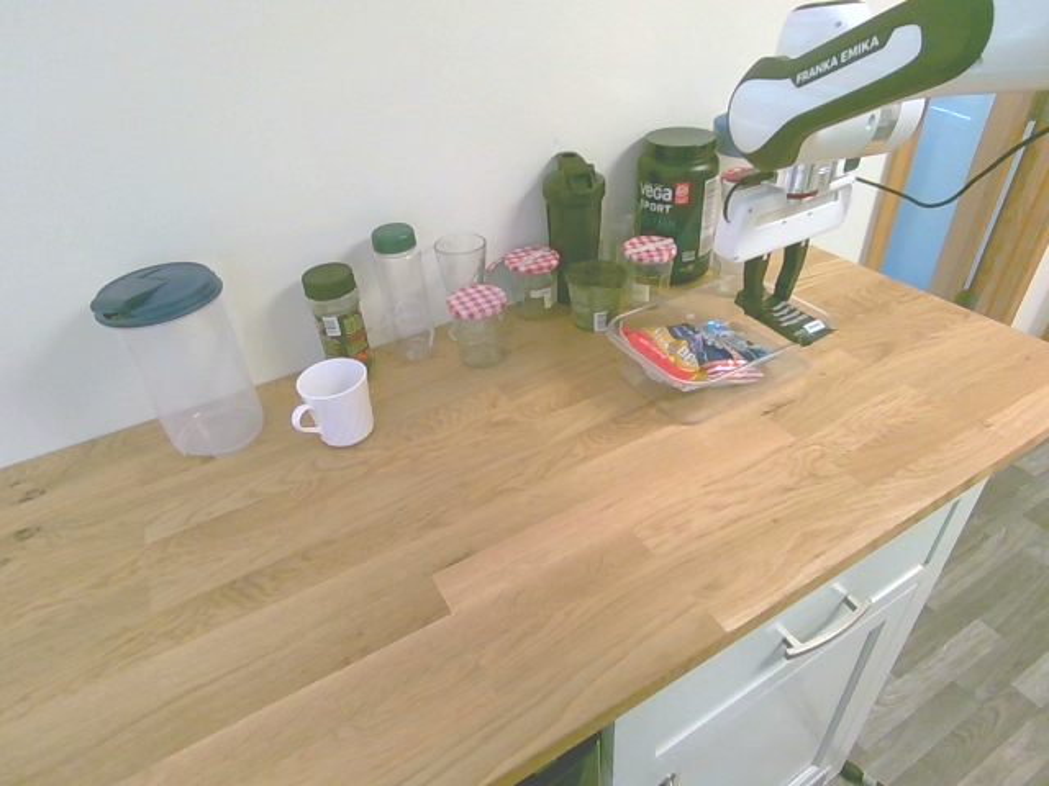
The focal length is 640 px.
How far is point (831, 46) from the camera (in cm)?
50.0
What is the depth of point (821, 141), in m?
0.58
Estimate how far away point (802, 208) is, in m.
0.76
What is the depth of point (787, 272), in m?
0.82
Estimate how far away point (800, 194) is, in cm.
72.5
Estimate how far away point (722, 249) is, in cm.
74.0
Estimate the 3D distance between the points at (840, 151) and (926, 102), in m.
0.08
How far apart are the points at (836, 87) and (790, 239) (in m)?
0.28
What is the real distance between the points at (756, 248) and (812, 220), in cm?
9.0
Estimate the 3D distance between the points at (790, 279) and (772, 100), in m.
0.31
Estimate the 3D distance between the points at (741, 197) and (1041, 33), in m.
0.33
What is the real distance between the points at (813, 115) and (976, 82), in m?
0.12
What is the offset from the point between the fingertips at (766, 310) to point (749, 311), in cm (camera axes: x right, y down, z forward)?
-2.7, 0.4, -1.4
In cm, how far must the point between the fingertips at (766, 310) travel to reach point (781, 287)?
3.4
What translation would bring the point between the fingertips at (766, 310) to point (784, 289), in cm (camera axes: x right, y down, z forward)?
1.9, -2.6, -1.2
